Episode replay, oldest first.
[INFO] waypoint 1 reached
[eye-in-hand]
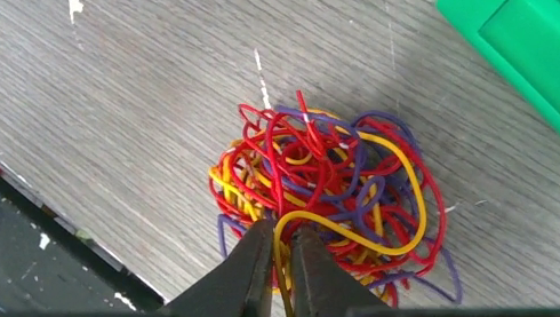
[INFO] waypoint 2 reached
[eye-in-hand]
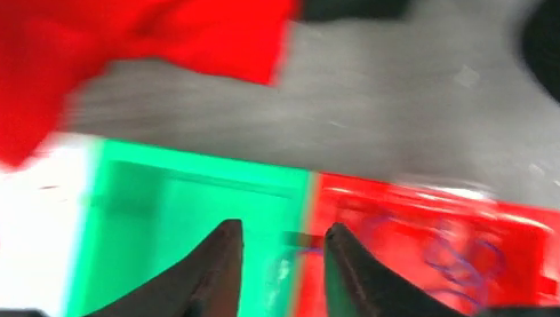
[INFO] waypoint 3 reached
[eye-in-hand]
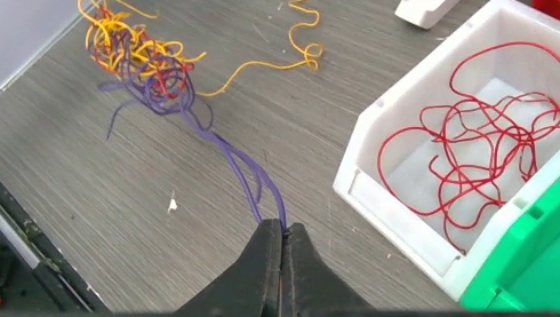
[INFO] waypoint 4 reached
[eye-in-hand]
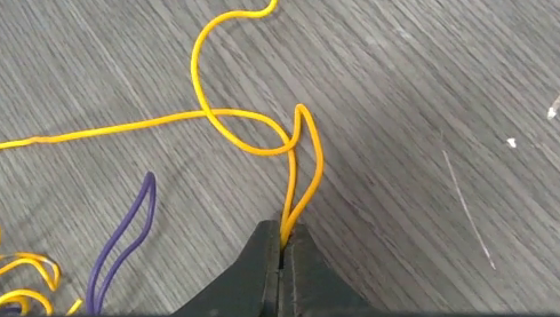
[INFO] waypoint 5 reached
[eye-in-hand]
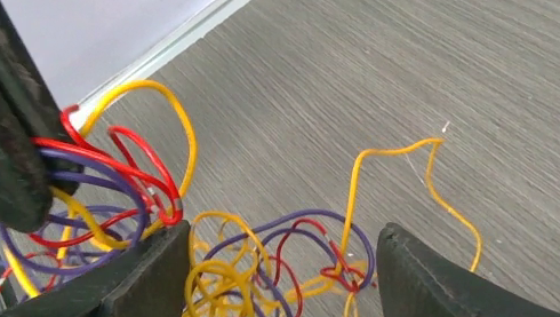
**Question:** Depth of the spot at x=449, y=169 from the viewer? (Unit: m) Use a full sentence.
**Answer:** The camera is separated from the spot at x=449, y=169 by 0.343 m.

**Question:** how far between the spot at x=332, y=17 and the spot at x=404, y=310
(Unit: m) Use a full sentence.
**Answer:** Going straight from the spot at x=332, y=17 to the spot at x=404, y=310 covers 0.379 m.

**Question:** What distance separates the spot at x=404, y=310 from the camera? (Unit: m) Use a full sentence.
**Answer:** From the viewpoint of this photo, the spot at x=404, y=310 is 0.114 m away.

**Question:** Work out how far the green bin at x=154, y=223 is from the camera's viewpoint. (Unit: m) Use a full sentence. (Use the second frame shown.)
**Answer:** The photo places the green bin at x=154, y=223 at a depth of 0.327 m.

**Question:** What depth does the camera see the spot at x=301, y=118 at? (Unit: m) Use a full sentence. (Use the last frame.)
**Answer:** The photo places the spot at x=301, y=118 at a depth of 0.403 m.

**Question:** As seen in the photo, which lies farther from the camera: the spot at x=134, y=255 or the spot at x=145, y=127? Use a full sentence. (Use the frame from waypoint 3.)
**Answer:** As for the spot at x=134, y=255 and the spot at x=145, y=127, the farther away is the spot at x=145, y=127.

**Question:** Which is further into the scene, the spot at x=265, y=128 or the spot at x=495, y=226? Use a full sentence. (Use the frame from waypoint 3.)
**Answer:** Comparing the spot at x=265, y=128 with the spot at x=495, y=226, the object at greater depth is the spot at x=265, y=128.

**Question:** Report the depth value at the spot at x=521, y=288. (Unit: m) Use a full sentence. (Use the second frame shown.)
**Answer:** Looking through the camera, the spot at x=521, y=288 is about 0.250 m away.

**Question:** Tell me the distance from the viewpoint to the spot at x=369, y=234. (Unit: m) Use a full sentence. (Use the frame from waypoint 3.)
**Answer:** Looking through the camera, the spot at x=369, y=234 is about 0.375 m away.

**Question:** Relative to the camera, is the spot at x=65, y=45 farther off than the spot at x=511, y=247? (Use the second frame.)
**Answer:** no

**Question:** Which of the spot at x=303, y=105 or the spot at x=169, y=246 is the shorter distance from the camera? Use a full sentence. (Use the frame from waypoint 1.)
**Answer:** Between the spot at x=303, y=105 and the spot at x=169, y=246, the one that comes first in depth is the spot at x=303, y=105.

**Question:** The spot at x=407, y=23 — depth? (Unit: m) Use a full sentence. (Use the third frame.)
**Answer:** The estimated depth of the spot at x=407, y=23 from the camera is 0.472 m.

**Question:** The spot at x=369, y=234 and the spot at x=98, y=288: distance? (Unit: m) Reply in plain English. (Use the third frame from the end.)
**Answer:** Straight-line distance, the spot at x=369, y=234 to the spot at x=98, y=288: 0.236 m.

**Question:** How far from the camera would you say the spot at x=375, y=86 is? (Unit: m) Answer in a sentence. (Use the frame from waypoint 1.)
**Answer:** The distance between the camera and the spot at x=375, y=86 comes out to 0.188 m.

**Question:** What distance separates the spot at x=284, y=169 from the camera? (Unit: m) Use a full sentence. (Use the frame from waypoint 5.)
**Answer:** Relative to the camera, the spot at x=284, y=169 sits at a depth of 0.382 m.

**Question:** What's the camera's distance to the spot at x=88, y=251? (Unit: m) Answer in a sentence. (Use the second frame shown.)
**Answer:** The distance between the camera and the spot at x=88, y=251 comes out to 0.262 m.

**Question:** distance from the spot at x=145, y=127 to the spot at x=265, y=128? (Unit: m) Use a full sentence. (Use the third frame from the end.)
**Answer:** A string stretched from the spot at x=145, y=127 to the spot at x=265, y=128 would measure 0.132 m.

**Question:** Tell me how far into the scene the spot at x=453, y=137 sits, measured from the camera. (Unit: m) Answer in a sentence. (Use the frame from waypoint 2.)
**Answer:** The distance between the camera and the spot at x=453, y=137 comes out to 0.315 m.

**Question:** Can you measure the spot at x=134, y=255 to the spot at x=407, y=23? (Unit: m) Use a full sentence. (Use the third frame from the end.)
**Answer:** Going straight from the spot at x=134, y=255 to the spot at x=407, y=23 covers 0.330 m.

